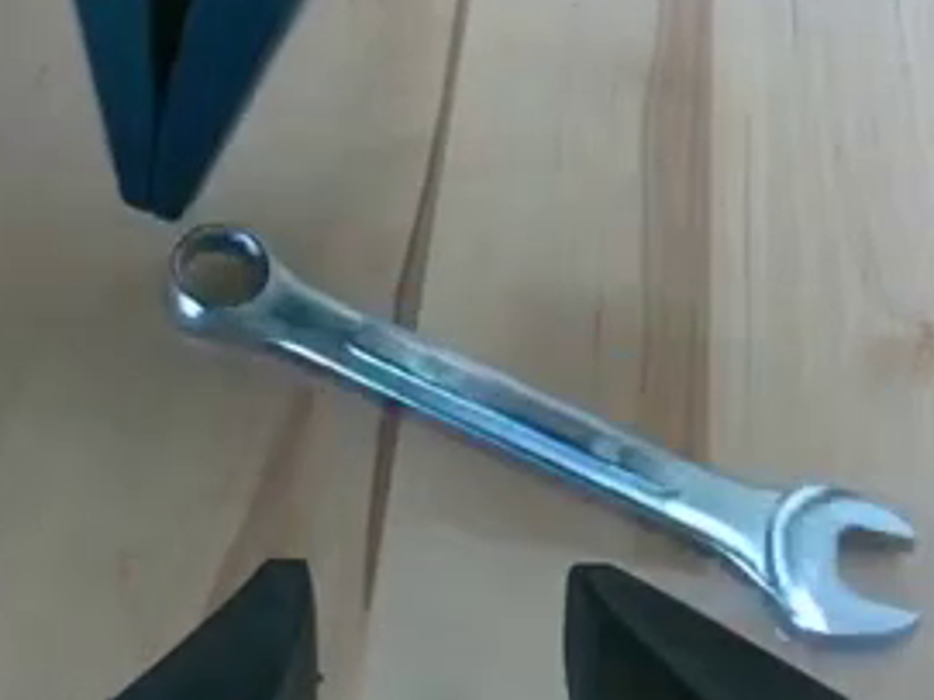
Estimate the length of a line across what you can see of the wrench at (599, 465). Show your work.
Real size ≈ 10.0 cm
Edge pixels: (170, 279), (838, 569)
Size in the image = √((838 − 170)² + (569 − 279)²) = 728 px
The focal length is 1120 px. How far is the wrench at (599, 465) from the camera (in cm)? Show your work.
Depth = focal length × real size ÷ size in the image = 1120 × 10.0 ÷ 728 = 15.4 cm
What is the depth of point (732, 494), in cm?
15.2
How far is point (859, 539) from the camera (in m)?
0.152
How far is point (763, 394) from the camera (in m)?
0.161
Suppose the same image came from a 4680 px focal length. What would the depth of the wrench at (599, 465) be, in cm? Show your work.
Depth = focal length × real size ÷ size in the image = 4680 × 10.0 ÷ 728 = 64.3 cm
